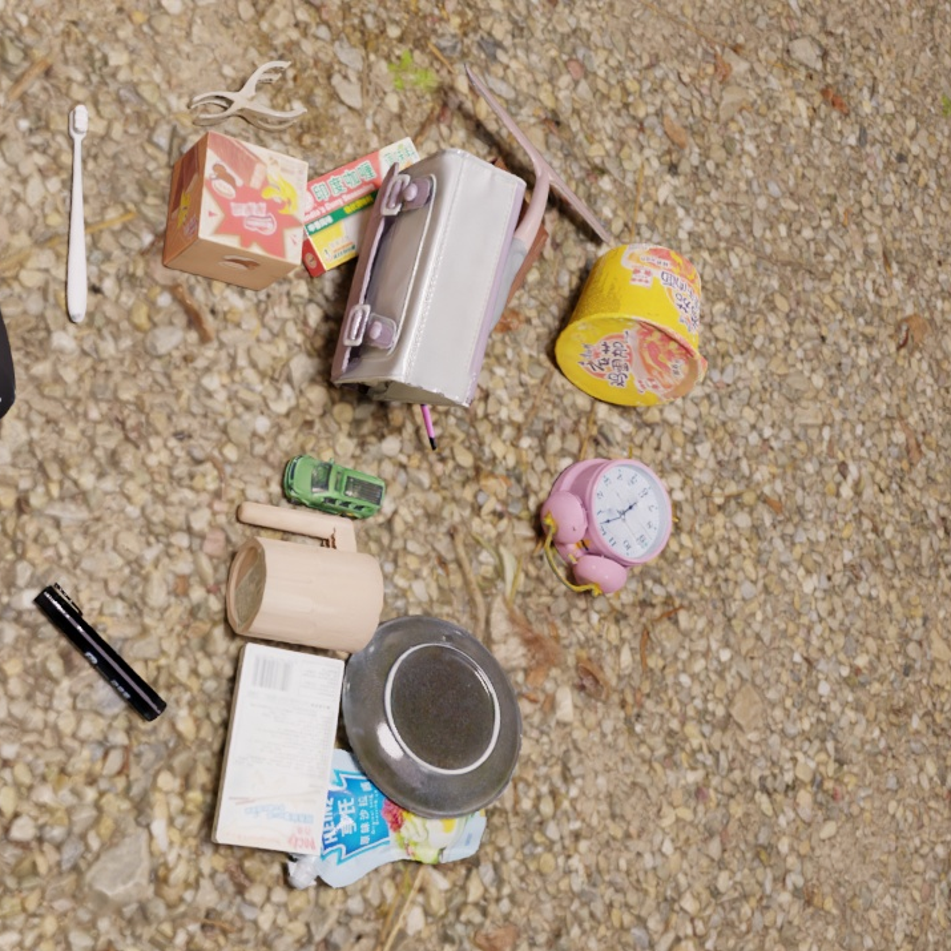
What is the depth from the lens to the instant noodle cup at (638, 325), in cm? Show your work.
Opposite edges: (629, 244), (629, 406)
Physical span across the line of sight ~ 15.9 cm
Apparent span = 406 - 244 = 162 px
Focal length ~ 1220 px
Distance = focal length * physical span / apparent span = 1220 * 15.9 / 162 = 119.7 cm
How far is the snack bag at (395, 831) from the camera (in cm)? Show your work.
Opposite edges: (327, 790), (477, 850)
Physical span across the line of sight ~ 13.6 cm
Apparent span = sqrt((477 - 327)**2 + (850 - 790)**2) = 162 px
Distance = focal length * physical span / apparent span = 1220 * 13.6 / 162 = 102.4 cm
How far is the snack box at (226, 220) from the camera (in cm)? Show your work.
Opposite edges: (235, 138), (235, 285)
Physical span across the line of sight ~ 12.2 cm
Apparent span = 285 - 138 = 147 px
Distance = focal length * physical span / apparent span = 1220 * 12.2 / 147 = 101.3 cm
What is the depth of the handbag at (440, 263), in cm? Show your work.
Opposite edges: (465, 150), (399, 401)
Physical span across the line of sight ~ 22.0 cm
Apparent span = sqrt((465 - 399)**2 + (401 - 150)**2) = 260 px
Distance = focal length * physical span / apparent span = 1220 * 22.0 / 260 = 103.2 cm
